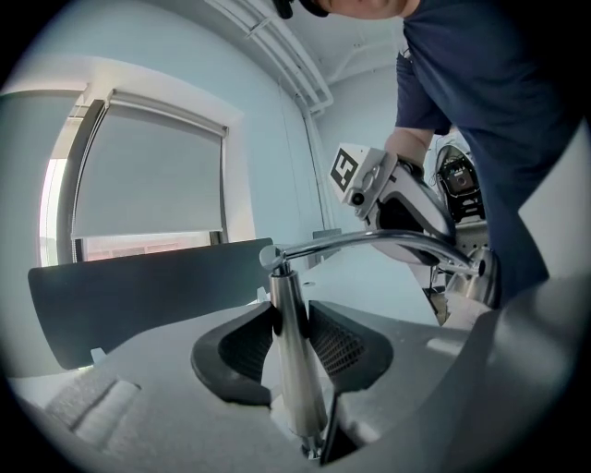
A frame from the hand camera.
The camera's distance to the spot at pixel (247, 194) comes out to 670 millimetres.
In this photo, of the spot at pixel (332, 157) and the lamp post seen at (293, 352), the more distant one is the spot at pixel (332, 157).
From the lamp post seen at (293, 352) to the spot at pixel (332, 157) it is 2038 millimetres.
Checking the spot at pixel (313, 195) against the spot at pixel (405, 163), the farther from the camera turns out to be the spot at pixel (313, 195).
Of the spot at pixel (230, 278) and the spot at pixel (290, 127), the one nearer the lens is the spot at pixel (230, 278).
From the viewpoint of this photo, the spot at pixel (193, 253) is 355 millimetres away.
